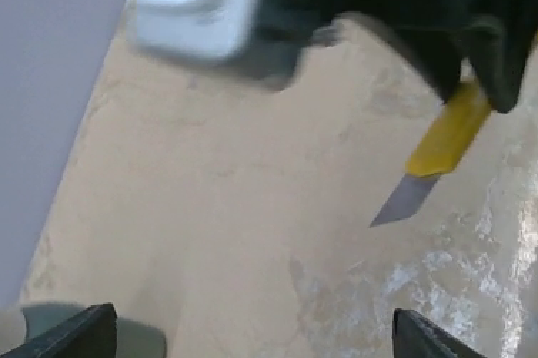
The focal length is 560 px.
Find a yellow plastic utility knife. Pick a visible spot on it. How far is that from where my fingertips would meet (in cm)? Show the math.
Where the fingertips would meet: at (252, 320), depth: about 14.8 cm
Yellow plastic utility knife: at (453, 131), depth: about 24.4 cm
Ahead = object depth - fingertip depth = 24.4 - 14.8 = 9.6 cm
Right of the fingertips: about 8.3 cm
Down from the fingertips: about -6.7 cm
Distance = sqrt(ahead^2 + right^2 + down^2) = sqrt(9.6^2 + 8.3^2 + (-6.7)^2) = 14.4 cm
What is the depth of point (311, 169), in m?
0.505
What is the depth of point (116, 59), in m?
0.726
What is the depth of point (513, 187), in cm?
40.6
